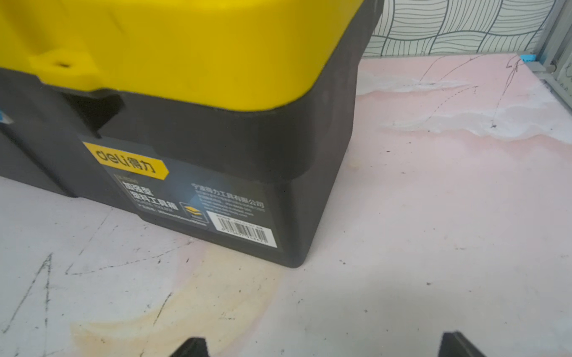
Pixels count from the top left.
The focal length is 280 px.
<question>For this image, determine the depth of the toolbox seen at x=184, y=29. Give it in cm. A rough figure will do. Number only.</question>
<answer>7</answer>
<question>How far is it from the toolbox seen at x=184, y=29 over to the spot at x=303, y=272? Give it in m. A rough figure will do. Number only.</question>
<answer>0.15</answer>
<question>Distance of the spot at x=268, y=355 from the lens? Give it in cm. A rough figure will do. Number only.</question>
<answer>16</answer>
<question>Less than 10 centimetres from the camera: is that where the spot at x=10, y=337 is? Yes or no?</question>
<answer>No</answer>
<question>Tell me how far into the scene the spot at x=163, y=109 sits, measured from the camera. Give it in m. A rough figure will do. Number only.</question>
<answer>0.10</answer>
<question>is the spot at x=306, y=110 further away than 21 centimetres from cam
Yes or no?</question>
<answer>No</answer>
